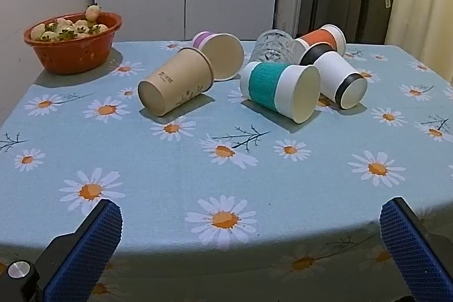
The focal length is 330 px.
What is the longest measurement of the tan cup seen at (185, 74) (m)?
0.104m

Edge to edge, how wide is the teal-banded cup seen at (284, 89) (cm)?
6.2cm

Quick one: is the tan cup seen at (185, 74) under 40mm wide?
no

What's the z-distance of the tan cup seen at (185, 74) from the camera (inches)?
16.1in

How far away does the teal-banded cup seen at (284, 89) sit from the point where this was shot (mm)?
391mm

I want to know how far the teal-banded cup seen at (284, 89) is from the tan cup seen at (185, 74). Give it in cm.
12.7cm

